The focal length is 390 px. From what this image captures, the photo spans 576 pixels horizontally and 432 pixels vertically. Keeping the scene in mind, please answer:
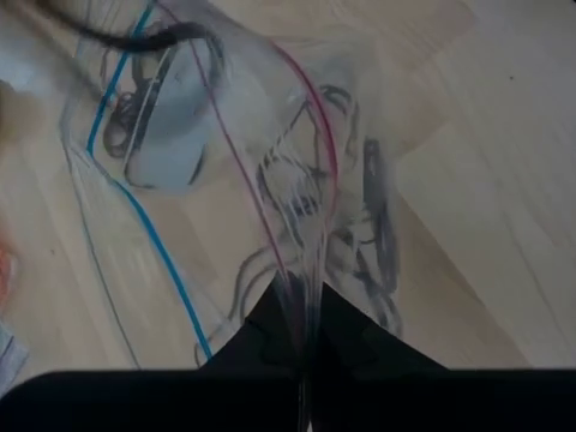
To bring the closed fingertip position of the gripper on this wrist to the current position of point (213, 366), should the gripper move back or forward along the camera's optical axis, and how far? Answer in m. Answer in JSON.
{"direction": "back", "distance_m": 0.051}

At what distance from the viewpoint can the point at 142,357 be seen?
0.954ft

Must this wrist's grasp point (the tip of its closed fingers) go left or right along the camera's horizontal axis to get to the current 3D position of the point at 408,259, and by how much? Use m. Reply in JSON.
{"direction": "right", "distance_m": 0.062}

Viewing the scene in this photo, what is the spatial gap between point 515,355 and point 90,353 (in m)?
0.305

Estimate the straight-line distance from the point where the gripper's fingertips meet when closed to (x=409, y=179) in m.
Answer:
0.133

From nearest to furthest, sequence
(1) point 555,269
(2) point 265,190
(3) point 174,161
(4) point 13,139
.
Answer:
1. (1) point 555,269
2. (2) point 265,190
3. (3) point 174,161
4. (4) point 13,139

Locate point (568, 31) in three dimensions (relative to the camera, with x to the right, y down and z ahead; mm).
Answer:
(135, -89, 195)

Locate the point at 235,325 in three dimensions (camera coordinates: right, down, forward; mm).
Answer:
(-35, 74, 259)

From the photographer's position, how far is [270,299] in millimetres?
85

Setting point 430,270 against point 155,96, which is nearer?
point 430,270

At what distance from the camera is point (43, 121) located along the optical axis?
0.360m

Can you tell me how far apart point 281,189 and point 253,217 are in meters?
0.028

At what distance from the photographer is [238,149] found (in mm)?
263

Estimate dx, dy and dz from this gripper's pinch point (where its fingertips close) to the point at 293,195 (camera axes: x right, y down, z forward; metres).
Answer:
(-0.001, -0.033, 0.134)

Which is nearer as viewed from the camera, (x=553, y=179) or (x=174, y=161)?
(x=553, y=179)

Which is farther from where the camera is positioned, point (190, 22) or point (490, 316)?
point (190, 22)

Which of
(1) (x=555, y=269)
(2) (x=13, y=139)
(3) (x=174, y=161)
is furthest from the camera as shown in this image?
(2) (x=13, y=139)

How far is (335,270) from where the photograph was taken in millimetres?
230

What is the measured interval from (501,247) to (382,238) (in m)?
0.058

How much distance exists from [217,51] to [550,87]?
20.2cm

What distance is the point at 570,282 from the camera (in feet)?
0.614

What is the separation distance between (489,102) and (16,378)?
0.446m

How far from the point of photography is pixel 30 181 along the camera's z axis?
36.2 centimetres

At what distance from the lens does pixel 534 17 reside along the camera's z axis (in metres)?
0.201

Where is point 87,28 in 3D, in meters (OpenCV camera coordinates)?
(-0.183, -0.171, 0.342)

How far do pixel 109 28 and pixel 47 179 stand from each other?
14.9cm

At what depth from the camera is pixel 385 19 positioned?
0.758 feet
